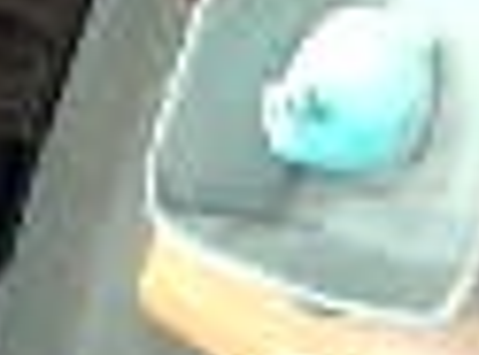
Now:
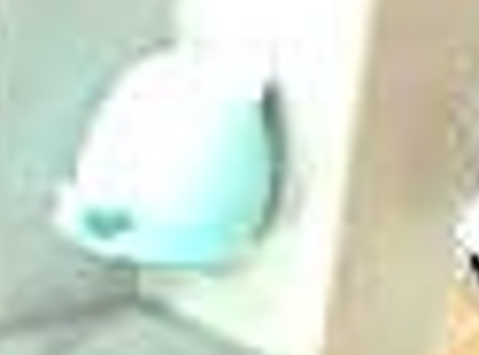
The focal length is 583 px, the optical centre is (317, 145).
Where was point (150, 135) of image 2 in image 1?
[352, 52]
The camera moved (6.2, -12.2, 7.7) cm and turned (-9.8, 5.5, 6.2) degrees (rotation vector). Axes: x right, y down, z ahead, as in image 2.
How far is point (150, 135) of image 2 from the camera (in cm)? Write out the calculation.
Match in image 1: (352, 52)
Lens distortion: small
Without the rotation = (352, 52) rotated by (9.8, -5.5, -6.2) degrees = (280, -54)
Disparity in y = -54 - 135 = -189 px
Pixels from centre = -54 - 145 = -199 px
Depth = (focal length × move down - pixels from centre × move ahead) / disparity = (583 × (-12.2) - (-199) × 7.7) / (-189) = (-7112.6 - (-1532.3)) / (-189) = -5580.3 / (-189) = 29.5 cm
